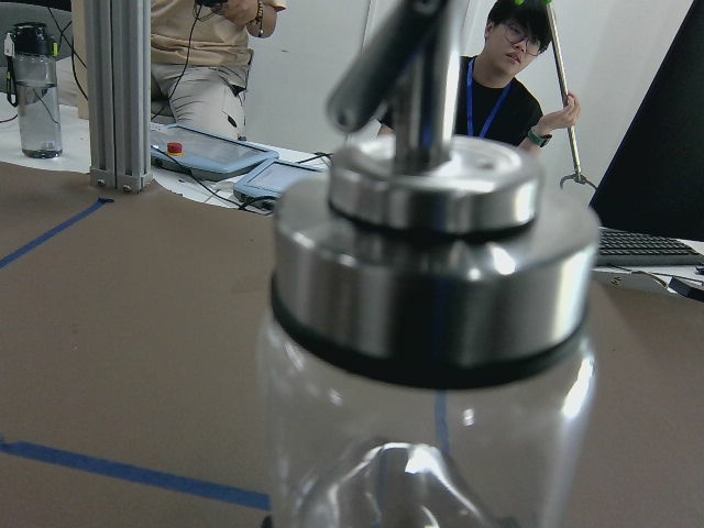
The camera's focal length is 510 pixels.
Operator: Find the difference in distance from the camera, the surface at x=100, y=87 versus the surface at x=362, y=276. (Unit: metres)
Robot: 0.285 m.
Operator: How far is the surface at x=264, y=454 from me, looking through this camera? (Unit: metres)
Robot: 0.318 m.
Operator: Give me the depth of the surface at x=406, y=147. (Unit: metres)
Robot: 0.334 m.
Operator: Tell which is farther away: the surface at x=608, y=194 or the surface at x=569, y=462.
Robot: The surface at x=608, y=194.
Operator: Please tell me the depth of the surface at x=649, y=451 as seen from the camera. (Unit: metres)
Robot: 0.379 m.
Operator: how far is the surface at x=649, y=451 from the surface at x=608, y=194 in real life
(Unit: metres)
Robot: 0.414 m.
